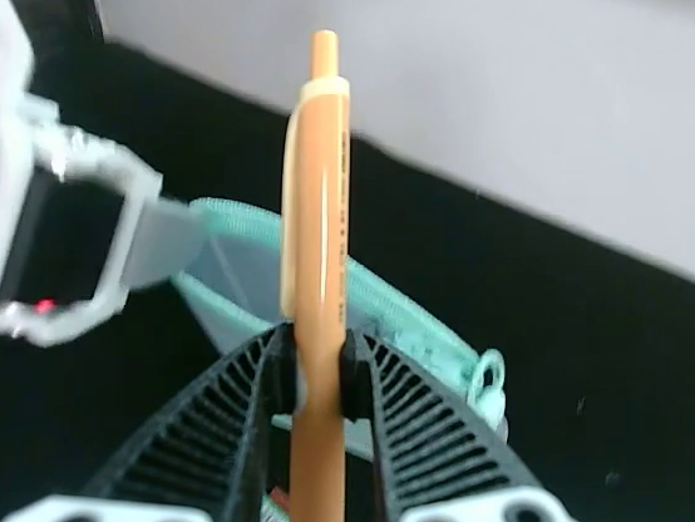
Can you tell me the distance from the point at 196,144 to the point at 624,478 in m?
0.466

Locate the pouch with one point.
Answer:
[376,311]

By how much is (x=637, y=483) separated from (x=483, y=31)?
33.0 centimetres

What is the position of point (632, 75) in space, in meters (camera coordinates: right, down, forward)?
(0.196, -0.128, 0.393)

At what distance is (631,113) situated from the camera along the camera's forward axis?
411mm

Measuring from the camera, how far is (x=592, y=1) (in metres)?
0.372

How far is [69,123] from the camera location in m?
0.582

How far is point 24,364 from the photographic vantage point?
1.418 feet

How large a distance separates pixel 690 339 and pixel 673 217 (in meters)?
0.096

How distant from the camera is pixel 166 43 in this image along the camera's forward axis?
23.42 inches

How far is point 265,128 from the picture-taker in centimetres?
59.7

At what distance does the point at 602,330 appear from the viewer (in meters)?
0.458

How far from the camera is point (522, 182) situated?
497mm

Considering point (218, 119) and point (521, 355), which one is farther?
point (218, 119)

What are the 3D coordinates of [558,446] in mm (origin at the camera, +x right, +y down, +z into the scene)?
(143, 126, 393)

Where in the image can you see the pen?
[316,205]

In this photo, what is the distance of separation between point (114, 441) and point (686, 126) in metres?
0.450

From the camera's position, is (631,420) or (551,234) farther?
(551,234)
